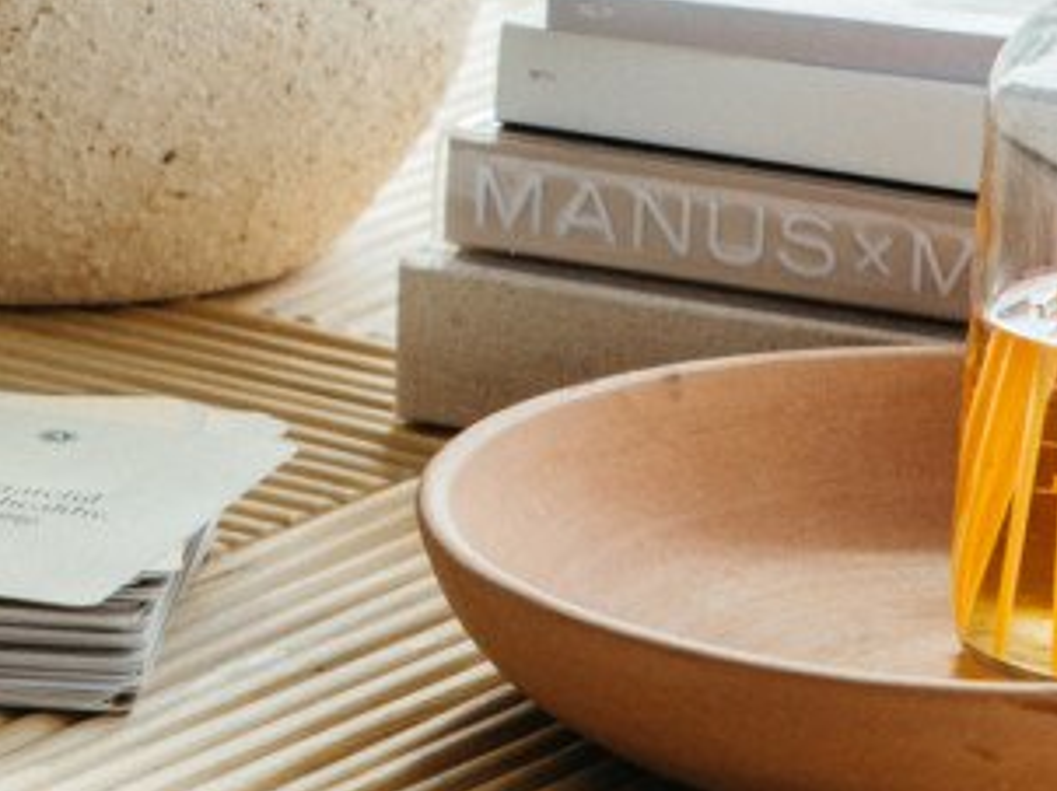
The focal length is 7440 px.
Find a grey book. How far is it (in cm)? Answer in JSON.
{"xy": [579, 330], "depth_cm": 155.2}
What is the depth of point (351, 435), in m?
1.57
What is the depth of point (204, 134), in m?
1.61
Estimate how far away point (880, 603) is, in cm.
143.8
